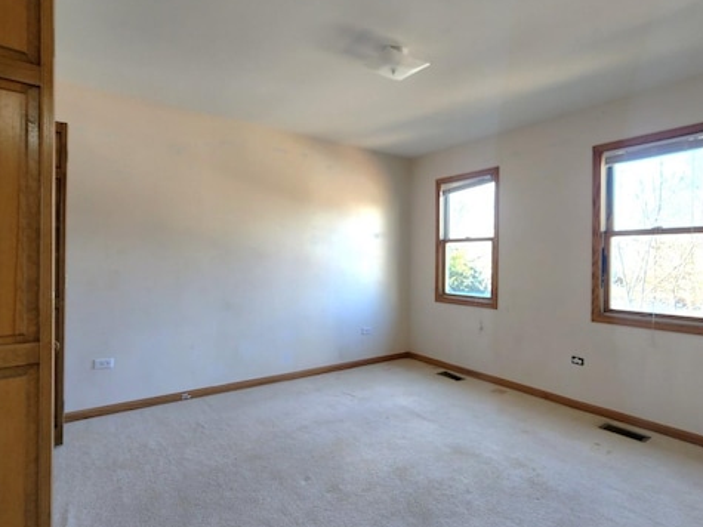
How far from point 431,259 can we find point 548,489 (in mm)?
3158

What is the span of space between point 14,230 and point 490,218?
4.01 metres

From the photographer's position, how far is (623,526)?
193 cm

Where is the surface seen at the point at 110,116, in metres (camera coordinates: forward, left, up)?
(3.60, 1.95, 1.20)

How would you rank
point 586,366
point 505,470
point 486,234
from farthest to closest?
point 486,234
point 586,366
point 505,470

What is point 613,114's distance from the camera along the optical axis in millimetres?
3255

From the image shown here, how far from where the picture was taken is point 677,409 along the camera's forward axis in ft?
9.34

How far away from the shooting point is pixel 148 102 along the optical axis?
148 inches

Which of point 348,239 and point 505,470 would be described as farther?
point 348,239

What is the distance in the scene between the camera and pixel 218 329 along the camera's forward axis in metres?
4.12

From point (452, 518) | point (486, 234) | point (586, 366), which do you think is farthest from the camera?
point (486, 234)

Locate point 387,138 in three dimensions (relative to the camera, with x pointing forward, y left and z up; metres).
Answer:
(4.58, -0.41, 1.39)

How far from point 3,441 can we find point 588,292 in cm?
374

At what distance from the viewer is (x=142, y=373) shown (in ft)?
12.3

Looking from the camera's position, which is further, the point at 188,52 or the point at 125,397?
the point at 125,397

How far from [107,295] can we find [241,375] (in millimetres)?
1397

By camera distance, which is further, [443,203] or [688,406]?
[443,203]

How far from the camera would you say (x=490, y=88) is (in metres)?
3.12

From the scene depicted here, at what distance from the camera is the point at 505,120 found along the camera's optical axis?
385cm

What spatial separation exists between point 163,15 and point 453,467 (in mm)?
3147

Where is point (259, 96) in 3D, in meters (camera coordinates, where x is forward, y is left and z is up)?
(3.52, 0.74, 1.38)

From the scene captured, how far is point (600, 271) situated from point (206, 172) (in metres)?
3.65

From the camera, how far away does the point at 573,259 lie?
3.54m
